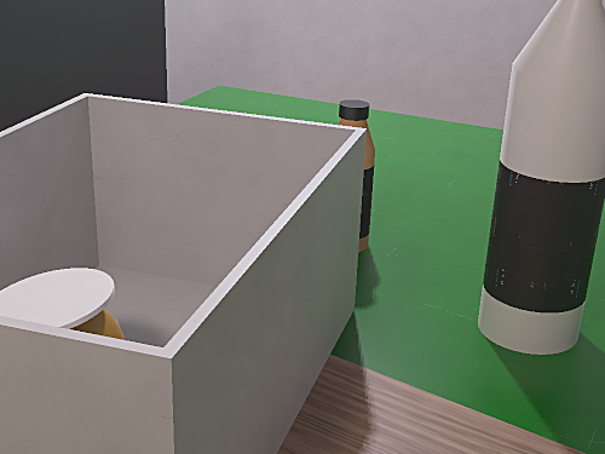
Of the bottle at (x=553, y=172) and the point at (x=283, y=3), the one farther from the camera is the point at (x=283, y=3).
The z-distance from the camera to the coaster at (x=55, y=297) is 62.6 cm.
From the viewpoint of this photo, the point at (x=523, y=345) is 74.1 cm away.
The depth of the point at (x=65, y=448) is 43.9 cm.
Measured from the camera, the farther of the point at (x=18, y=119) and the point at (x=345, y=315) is the point at (x=18, y=119).
